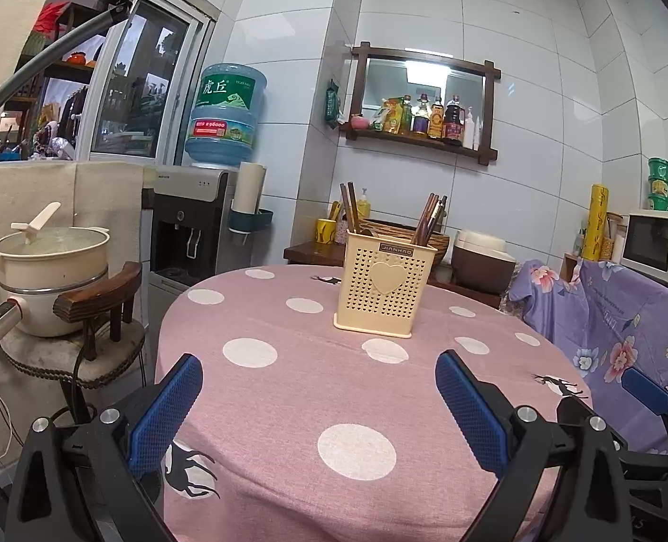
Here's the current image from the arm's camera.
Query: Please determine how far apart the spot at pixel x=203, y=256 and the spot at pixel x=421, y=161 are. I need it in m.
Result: 1.045 m
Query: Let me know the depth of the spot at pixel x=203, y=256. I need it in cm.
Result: 89.9 cm
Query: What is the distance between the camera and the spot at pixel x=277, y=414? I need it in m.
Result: 0.246 m
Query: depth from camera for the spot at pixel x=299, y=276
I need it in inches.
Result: 28.0 in
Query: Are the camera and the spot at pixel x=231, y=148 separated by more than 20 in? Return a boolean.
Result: True
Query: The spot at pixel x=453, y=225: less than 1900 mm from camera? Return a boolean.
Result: True
